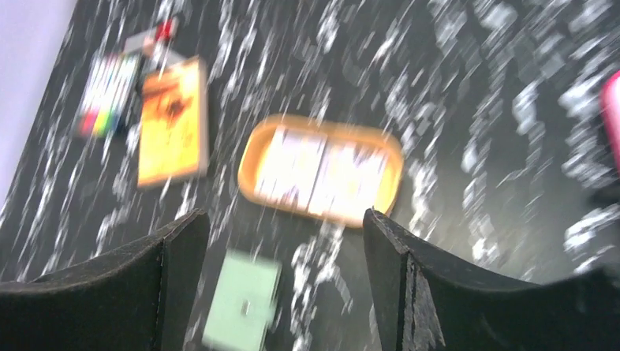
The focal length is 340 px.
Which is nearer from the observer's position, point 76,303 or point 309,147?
point 76,303

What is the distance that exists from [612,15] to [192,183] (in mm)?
550

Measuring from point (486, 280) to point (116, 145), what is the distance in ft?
1.986

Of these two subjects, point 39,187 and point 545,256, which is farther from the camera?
point 39,187

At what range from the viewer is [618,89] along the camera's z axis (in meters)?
0.338

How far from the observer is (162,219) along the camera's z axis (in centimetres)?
48.6

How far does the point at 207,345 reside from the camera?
16.31 inches

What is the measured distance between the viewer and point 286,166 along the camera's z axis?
42.5cm

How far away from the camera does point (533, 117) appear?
0.382 metres

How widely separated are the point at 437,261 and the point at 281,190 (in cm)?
33.7

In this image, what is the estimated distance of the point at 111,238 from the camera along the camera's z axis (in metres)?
0.503

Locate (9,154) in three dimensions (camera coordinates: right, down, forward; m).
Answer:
(-0.567, -0.040, 0.624)

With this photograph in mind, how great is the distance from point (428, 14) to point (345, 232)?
1.011ft

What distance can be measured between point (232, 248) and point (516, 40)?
0.433 metres

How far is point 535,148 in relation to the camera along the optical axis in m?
0.372

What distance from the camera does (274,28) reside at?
527 mm

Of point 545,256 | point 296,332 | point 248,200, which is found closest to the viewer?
point 545,256

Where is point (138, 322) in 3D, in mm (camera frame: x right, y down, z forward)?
(-43, 37, 84)

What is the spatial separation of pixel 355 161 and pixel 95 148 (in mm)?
446

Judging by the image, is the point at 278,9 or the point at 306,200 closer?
the point at 306,200

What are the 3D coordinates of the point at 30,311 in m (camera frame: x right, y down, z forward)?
(-0.042, 0.020, 0.050)

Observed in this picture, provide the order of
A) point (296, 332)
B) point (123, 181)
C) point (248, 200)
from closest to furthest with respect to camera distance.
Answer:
1. point (296, 332)
2. point (248, 200)
3. point (123, 181)

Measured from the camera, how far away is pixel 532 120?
0.381 m
